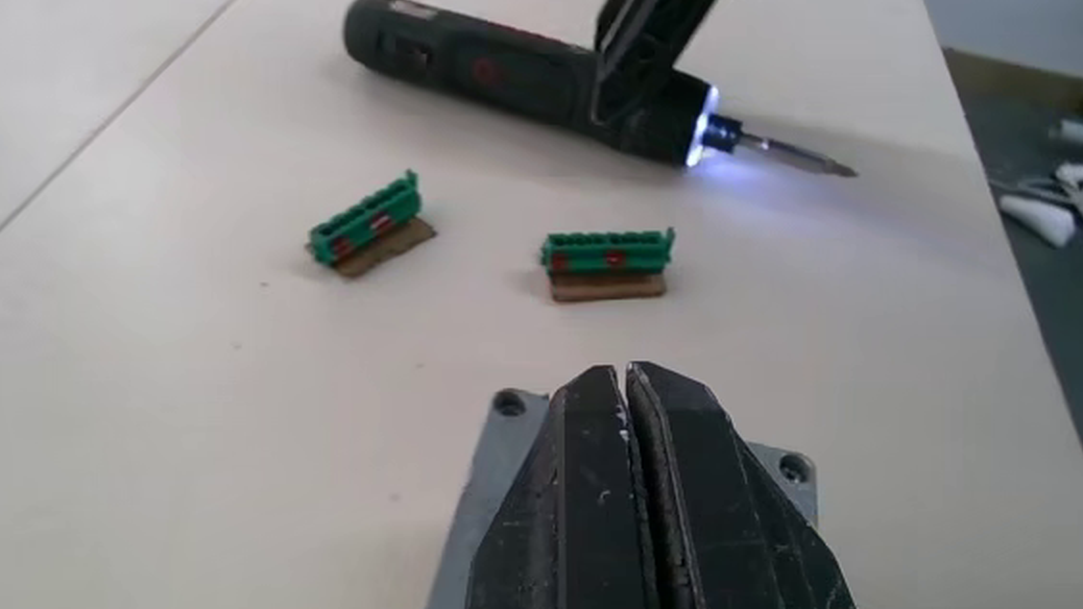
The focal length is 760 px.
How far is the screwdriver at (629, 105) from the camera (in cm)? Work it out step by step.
Actual size: about 21.8 cm
Edges: (343, 30), (834, 160)
Size in the image = sqrt((834 - 343)^2 + (160 - 30)^2) = 508 px
Depth = focal length * actual size / size in the image = 760 * 21.8 / 508 = 32.6 cm
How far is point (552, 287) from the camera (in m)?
0.257
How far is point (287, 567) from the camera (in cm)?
18.1
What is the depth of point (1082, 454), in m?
0.236
